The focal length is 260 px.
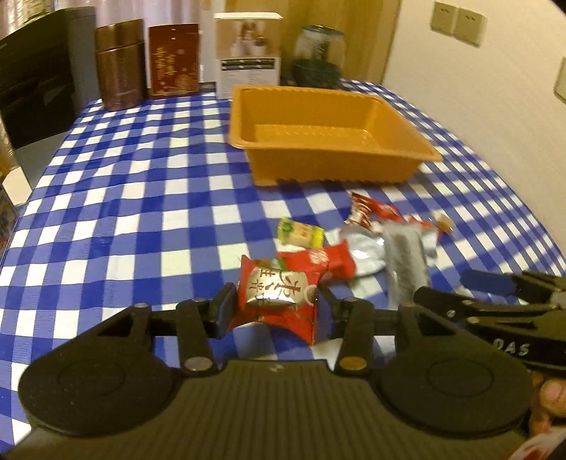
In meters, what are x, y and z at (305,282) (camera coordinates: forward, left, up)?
(0.140, -0.016, -0.032)

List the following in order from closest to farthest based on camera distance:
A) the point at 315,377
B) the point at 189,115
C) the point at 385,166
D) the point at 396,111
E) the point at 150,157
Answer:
1. the point at 315,377
2. the point at 385,166
3. the point at 150,157
4. the point at 396,111
5. the point at 189,115

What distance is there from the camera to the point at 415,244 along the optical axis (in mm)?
213

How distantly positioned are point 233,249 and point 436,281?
21.0 cm

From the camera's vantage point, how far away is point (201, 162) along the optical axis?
33.9cm

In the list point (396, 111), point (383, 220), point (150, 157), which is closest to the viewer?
point (383, 220)

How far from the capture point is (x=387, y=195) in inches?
12.84

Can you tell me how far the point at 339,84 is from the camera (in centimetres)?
64.5

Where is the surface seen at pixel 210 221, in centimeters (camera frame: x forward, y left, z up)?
(26.7, 6.7, 0.2)

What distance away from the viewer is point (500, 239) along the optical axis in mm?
288

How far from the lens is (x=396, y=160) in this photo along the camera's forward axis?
0.299 m

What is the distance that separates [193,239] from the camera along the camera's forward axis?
24.6 centimetres

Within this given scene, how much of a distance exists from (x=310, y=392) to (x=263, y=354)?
140 mm

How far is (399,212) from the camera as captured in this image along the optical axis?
0.994 ft

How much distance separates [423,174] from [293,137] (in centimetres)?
22.3

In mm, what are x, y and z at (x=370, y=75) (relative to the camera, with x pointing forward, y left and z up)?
(700, -297, 470)

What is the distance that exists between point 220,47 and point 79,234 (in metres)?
0.420

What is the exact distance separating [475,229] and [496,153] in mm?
293

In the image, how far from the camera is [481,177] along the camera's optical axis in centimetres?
40.6

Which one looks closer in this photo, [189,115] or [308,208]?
[308,208]

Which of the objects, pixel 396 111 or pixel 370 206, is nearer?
pixel 370 206

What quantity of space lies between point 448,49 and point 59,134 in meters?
1.121
